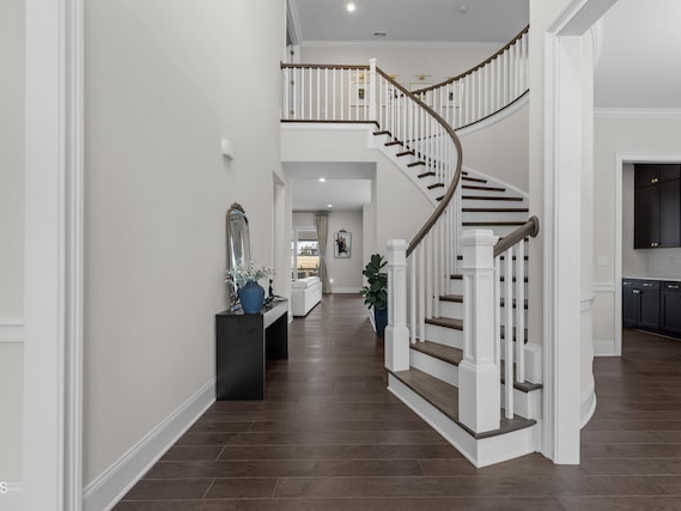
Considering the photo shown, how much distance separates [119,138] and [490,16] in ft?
28.5

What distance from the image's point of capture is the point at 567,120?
80.9 inches

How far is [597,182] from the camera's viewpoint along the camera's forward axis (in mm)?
4465

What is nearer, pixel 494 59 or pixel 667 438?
pixel 667 438

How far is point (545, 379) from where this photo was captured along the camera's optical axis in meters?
2.10

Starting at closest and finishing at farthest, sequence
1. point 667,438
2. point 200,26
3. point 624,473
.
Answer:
point 624,473
point 667,438
point 200,26

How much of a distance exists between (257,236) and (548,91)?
3.01 meters

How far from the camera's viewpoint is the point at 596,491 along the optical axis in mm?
1777

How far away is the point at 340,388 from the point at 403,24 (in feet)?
26.3

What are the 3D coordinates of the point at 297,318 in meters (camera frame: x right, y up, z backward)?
(-0.76, -1.12, -7.00)

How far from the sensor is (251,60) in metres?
4.01

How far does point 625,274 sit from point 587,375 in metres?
4.72

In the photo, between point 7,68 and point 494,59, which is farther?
point 494,59

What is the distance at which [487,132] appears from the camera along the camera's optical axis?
598 cm

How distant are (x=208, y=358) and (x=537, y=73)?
2792 mm

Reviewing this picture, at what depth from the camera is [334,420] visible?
2.56 meters

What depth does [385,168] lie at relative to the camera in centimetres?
574

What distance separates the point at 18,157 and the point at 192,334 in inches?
53.1

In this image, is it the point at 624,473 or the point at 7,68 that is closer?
the point at 7,68

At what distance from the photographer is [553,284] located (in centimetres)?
205

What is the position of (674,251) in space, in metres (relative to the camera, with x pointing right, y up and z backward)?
(4.96, 0.05, -5.71)

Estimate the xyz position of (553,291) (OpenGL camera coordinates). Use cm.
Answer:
(113, -19, -205)

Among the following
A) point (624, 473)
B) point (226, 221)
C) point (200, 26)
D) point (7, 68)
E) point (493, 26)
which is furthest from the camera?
point (493, 26)
